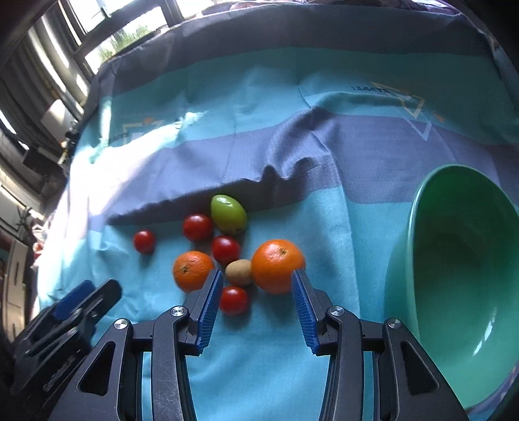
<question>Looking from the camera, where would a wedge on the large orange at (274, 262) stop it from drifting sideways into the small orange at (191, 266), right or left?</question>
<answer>left</answer>
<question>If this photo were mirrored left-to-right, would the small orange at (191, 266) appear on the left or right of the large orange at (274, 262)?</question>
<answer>right</answer>
